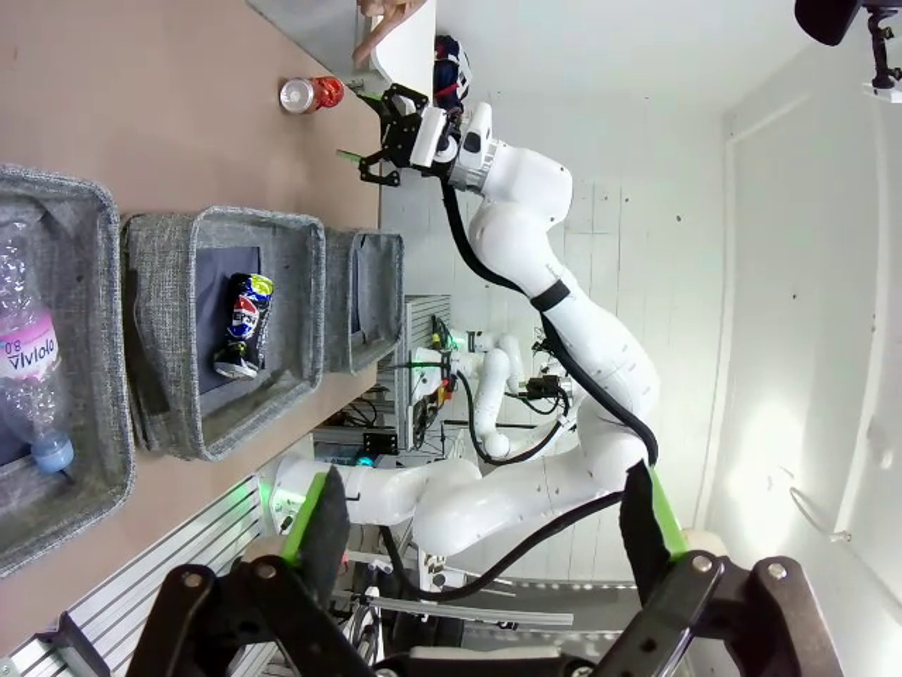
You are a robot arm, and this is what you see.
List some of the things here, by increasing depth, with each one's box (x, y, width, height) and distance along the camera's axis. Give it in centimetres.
- clear plastic water bottle: [0, 223, 73, 249]; 27.5 cm
- gray fabric basket: [0, 165, 134, 412]; 28.4 cm
- gray fabric basket: [127, 207, 199, 253]; 39.3 cm
- crushed pepsi can: [214, 274, 61, 105]; 52.7 cm
- gray fabric basket: [326, 228, 77, 146]; 97.7 cm

